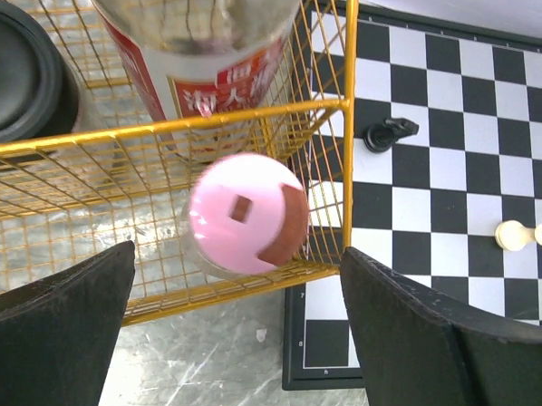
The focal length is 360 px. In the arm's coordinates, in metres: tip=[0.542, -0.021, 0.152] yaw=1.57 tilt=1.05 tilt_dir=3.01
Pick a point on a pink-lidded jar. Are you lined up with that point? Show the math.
Pink-lidded jar: pixel (247, 225)
Spot straight below the gripper: (236, 252)
Gap right in the picture ≈ -0.002 m
Gap up in the picture ≈ 0.008 m
Picture right, in the arm's axes = (cos(yaw), sin(yaw)) = (cos(1.57), sin(1.57)) = (0.001, 1.000)
Picture up, in the arm's axes = (-sin(yaw), cos(yaw)) = (-1.000, 0.001)
Move = gap right * picture right + gap up * picture up = -0.002 * (0.001, 1.000) + 0.008 * (-1.000, 0.001) = (-0.008, -0.002) m
Goal = tip + move = (0.542, -0.021) + (-0.008, -0.002) = (0.534, -0.023) m
Distance to move = sqrt((-0.008)^2 + (-0.002)^2) = 0.008 m
Lined up (within 0.02 m)? 0.008 < 0.02, so yes
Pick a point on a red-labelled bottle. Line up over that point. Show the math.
Red-labelled bottle: pixel (207, 45)
Spot straight below the gripper: (236, 252)
Gap right in the picture ≈ -0.019 m
Gap up in the picture ≈ 0.058 m
Picture right, in the arm's axes = (cos(yaw), sin(yaw)) = (cos(1.57), sin(1.57)) = (0.001, 1.000)
Picture up, in the arm's axes = (-sin(yaw), cos(yaw)) = (-1.000, 0.001)
Move = gap right * picture right + gap up * picture up = -0.019 * (0.001, 1.000) + 0.058 * (-1.000, 0.001) = (-0.058, -0.019) m
Goal = tip + move = (0.542, -0.021) + (-0.058, -0.019) = (0.484, -0.040) m
Distance to move = sqrt((-0.058)^2 + (-0.019)^2) = 0.061 m
Lined up to begin with (within 0.02 m)? 0.061 >= 0.02, so no
